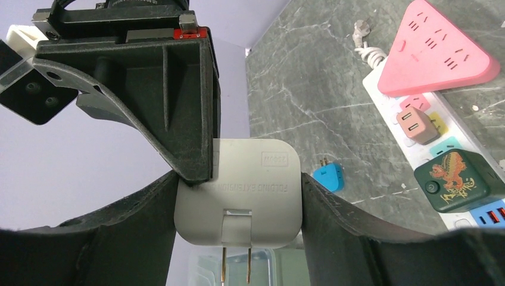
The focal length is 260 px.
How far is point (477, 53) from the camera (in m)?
0.291
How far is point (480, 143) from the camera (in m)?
0.322
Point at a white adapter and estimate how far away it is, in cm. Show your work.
Location: (239, 211)
Edge pixels: (237, 246), (239, 139)
Span in the image = √((239 - 237)² + (246 - 139)²) = 107 px
True span ≈ 5.5 cm
Depth = focal length · true span / span in the image = 260 · 5.5 / 107 = 13.4 cm
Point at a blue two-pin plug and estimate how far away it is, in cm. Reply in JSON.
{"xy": [329, 176], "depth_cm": 51.7}
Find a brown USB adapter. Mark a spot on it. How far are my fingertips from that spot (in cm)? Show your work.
Where the fingertips would meet: at (241, 174), depth ≈ 14.9 cm
Brown USB adapter: at (420, 129), depth ≈ 31.9 cm
Forward = object depth - fingertip depth = 31.9 - 14.9 = 17.0 cm
Right of the fingertips ≈ 21.6 cm
Down from the fingertips ≈ -3.6 cm
Total distance = √(forward² + right² + down²) = √(17.0² + 21.6² + (-3.6)²) = 27.7 cm
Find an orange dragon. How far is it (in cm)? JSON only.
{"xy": [446, 172], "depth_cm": 27.6}
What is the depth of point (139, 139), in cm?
67.2
